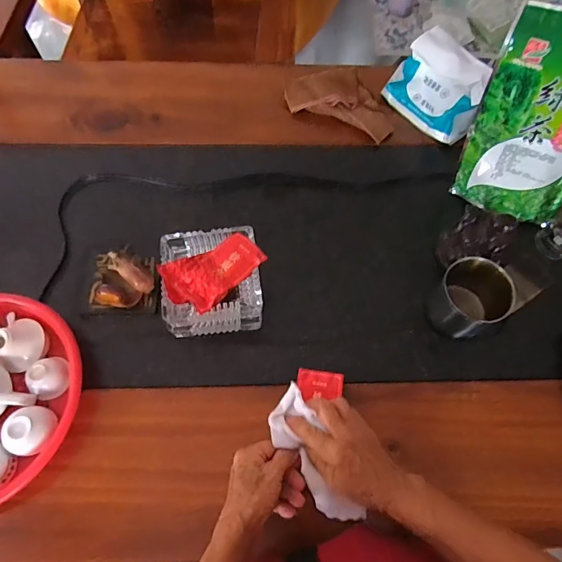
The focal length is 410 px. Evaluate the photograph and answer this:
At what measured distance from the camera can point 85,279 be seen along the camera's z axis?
0.595 meters

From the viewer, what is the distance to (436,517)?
1.225 ft

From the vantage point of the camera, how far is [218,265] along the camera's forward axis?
51.6 centimetres

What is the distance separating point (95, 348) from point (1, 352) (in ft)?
0.334

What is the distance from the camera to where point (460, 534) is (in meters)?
0.358

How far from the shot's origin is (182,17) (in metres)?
1.300

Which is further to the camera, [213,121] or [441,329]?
[213,121]

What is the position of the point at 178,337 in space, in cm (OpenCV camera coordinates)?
(-13.6, 7.5, 54.9)

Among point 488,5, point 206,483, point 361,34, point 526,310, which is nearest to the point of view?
point 206,483

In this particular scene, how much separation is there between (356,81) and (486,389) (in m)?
0.534

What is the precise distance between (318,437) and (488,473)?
22.4cm

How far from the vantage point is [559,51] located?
1.572 ft

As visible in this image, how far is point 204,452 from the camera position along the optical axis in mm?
482

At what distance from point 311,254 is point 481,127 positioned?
12.10 inches

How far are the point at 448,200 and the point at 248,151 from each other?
337mm

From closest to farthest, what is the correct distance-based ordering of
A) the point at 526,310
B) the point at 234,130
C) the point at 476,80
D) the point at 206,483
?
1. the point at 206,483
2. the point at 526,310
3. the point at 476,80
4. the point at 234,130

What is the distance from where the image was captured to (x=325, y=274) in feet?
1.889

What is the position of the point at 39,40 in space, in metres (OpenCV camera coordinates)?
(-0.862, -0.859, 1.524)

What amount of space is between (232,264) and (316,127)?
0.323 meters

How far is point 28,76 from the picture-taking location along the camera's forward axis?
76.9 cm

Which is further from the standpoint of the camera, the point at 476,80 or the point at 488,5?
the point at 488,5

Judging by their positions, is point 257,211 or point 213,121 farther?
point 213,121

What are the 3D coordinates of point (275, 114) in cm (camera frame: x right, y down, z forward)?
(-0.9, -28.4, 70.9)
